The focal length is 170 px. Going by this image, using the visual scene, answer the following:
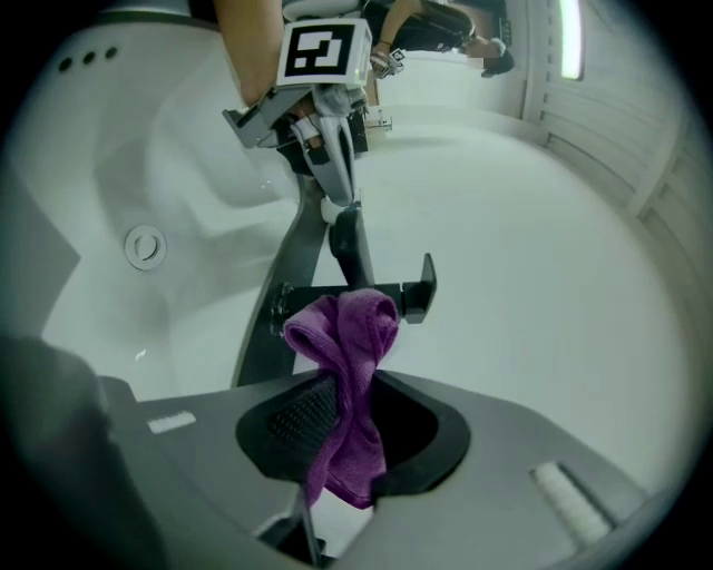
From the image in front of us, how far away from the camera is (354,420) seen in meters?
0.087

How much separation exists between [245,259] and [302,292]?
93 mm

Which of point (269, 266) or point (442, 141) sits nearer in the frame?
point (269, 266)

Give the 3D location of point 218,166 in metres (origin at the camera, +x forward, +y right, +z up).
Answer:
(0.208, -0.243, 0.206)

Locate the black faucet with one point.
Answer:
(347, 255)

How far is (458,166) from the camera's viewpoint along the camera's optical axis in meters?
0.527

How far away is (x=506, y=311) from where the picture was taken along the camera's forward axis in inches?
8.59

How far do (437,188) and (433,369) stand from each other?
48.4cm

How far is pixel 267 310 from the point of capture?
0.179 metres

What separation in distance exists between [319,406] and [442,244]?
1.113 feet

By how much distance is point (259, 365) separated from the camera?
0.509 feet

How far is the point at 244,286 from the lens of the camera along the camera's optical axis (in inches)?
7.17

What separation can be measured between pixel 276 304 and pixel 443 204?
0.447 metres

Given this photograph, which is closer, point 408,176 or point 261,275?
point 261,275

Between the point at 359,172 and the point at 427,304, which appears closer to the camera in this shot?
the point at 427,304

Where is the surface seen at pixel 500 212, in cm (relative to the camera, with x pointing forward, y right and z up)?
(35.0, 38.4, 19.3)

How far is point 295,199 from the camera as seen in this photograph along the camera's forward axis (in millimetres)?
278

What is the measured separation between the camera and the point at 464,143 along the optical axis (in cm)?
74.3
